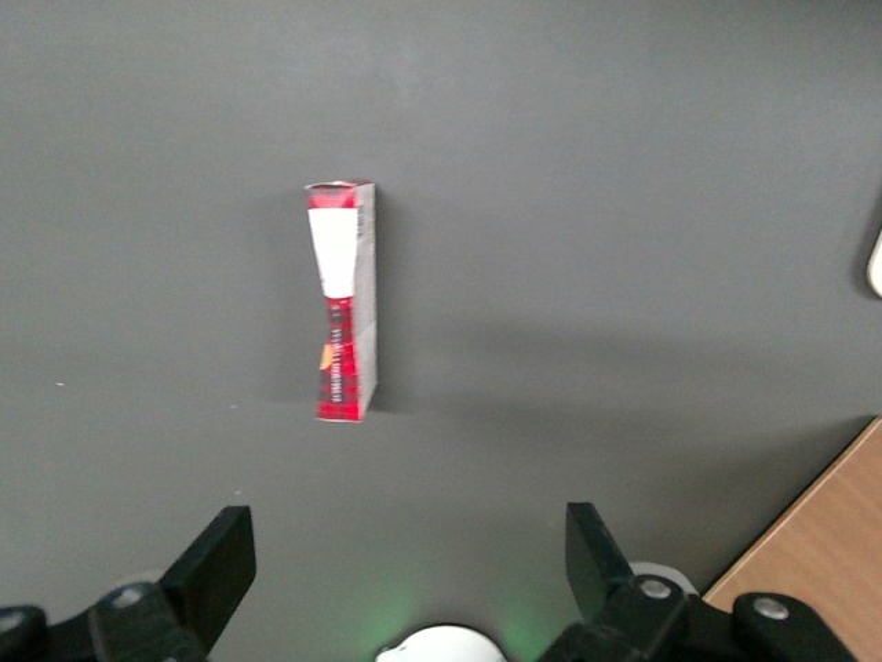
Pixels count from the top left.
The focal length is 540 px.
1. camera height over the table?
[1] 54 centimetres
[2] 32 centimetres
1
